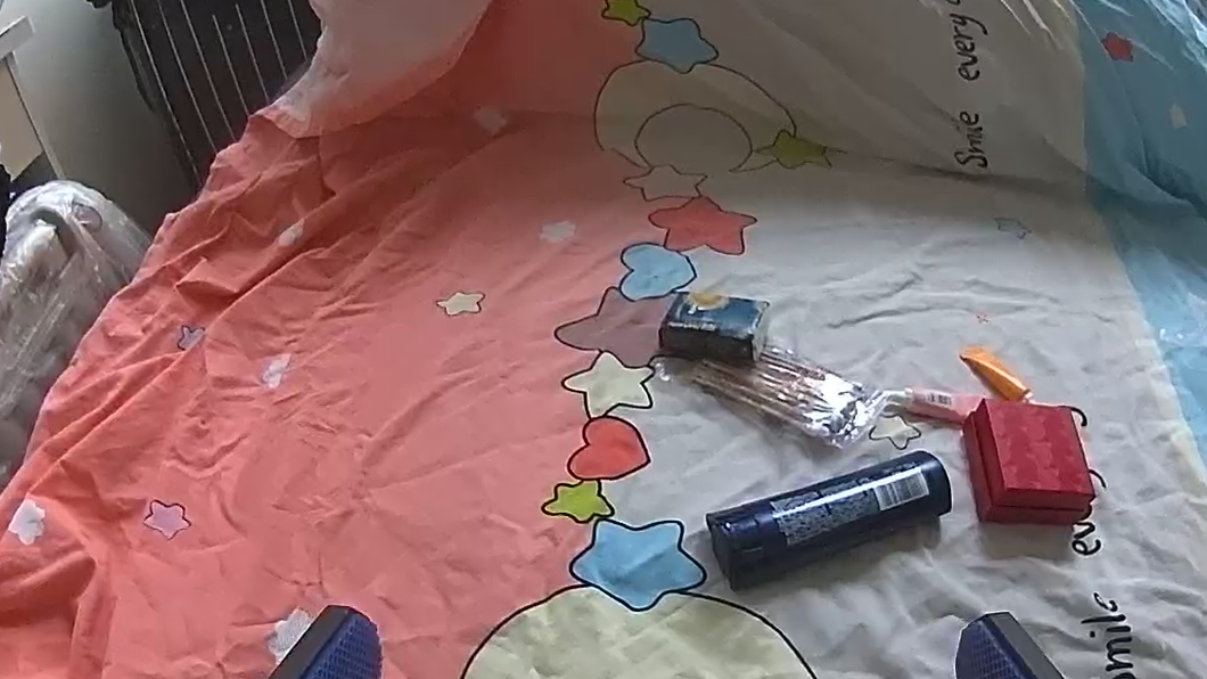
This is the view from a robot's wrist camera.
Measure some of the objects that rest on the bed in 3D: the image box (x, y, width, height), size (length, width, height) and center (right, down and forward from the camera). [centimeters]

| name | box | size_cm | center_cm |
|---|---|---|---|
| red box | [962, 399, 132, 126] | [7.3, 6.8, 3.5] | [25.3, 7.2, 36.3] |
| small dark blue box | [659, 293, 110, 72] | [6.3, 4.3, 3.1] | [7.2, -0.7, 45.6] |

